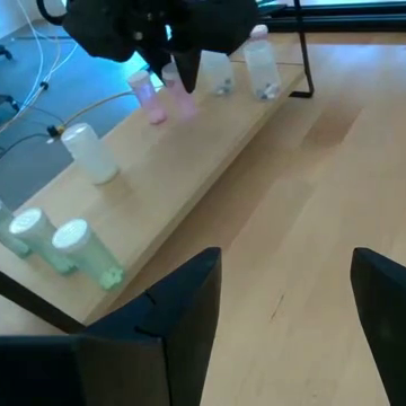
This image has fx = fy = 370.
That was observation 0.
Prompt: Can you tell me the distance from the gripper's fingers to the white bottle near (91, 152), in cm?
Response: 33.4 cm.

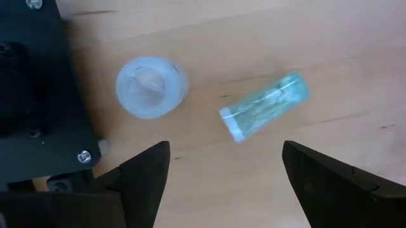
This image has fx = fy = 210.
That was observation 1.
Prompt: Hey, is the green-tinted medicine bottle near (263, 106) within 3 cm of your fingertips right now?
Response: Nope.

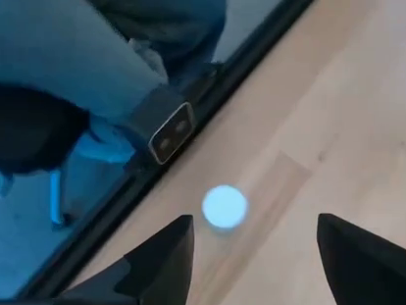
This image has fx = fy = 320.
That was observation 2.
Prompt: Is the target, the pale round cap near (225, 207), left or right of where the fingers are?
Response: Left.

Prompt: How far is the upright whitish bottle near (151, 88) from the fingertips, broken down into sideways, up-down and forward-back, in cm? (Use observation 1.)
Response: Left by 3.7 cm; up by 3.3 cm; forward by 0.5 cm.

